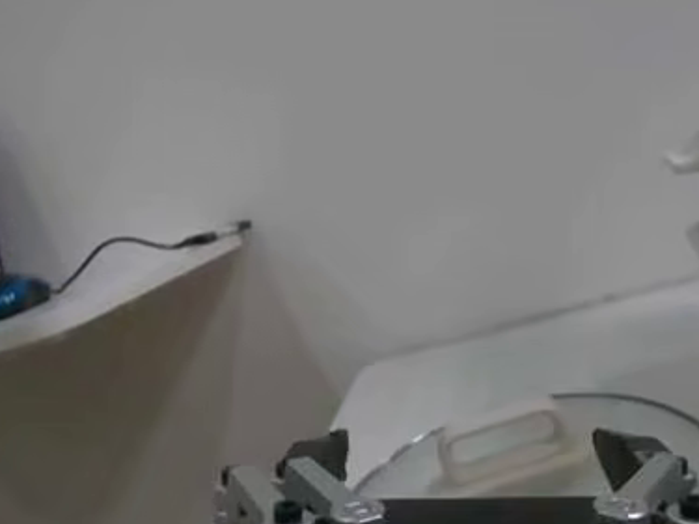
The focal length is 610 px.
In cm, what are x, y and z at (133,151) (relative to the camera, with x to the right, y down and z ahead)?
(-26.2, -13.4, 81.0)

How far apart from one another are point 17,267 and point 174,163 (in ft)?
0.901

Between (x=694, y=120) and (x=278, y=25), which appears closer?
(x=694, y=120)

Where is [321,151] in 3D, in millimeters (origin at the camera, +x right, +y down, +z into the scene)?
(-30, -130, 752)

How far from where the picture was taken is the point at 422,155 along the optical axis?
0.724 meters

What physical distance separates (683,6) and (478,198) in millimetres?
299

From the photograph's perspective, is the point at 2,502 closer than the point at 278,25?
No

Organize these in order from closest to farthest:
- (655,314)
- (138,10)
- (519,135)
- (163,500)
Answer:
(655,314), (519,135), (138,10), (163,500)

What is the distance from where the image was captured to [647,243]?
2.239 ft

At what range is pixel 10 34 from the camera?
0.812 meters

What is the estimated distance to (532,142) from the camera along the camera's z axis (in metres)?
0.690

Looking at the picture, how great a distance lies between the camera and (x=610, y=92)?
0.656 m

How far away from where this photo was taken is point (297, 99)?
0.745 metres

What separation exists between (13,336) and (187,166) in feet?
1.096

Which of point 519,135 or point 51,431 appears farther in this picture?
point 51,431

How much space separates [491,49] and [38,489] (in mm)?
887

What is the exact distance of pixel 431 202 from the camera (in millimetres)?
734

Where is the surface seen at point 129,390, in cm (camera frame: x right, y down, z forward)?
(-29.9, 17.9, 88.9)

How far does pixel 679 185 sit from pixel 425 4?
351 mm

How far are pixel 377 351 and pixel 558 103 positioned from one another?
374 mm

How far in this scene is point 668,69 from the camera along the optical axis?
0.636 m

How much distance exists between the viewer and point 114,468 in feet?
3.027

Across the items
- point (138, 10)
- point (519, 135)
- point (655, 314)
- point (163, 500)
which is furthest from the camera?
point (163, 500)
